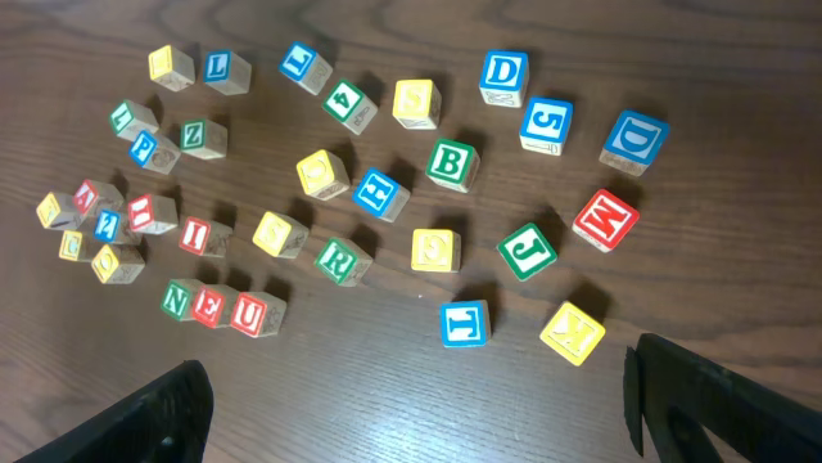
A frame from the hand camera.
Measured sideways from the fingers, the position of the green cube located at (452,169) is 3.2 centimeters right.
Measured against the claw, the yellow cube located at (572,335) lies right.
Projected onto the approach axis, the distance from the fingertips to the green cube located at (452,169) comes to 22.7 centimeters.
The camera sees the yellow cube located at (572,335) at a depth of 26.7 centimeters.
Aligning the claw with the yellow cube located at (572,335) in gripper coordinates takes 10.5 centimeters right and 10.1 centimeters down.
